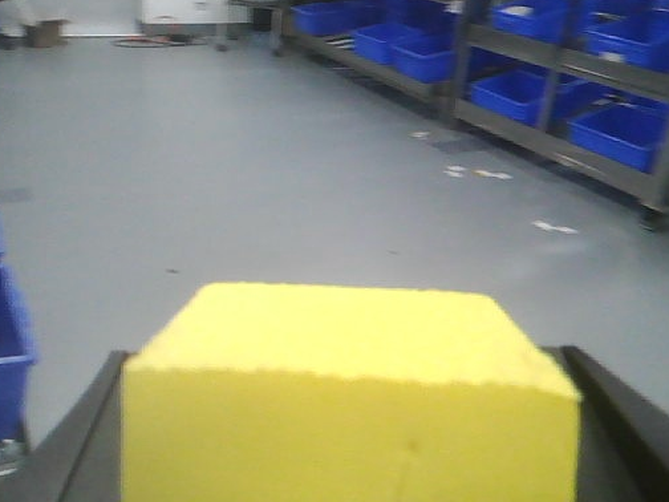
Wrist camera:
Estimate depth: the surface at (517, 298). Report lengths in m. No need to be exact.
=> 2.1 meters
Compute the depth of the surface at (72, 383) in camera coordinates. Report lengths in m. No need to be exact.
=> 1.6 meters
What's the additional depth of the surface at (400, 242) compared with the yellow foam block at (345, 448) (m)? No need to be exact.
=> 2.3 meters
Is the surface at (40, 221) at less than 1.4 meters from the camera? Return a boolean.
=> false
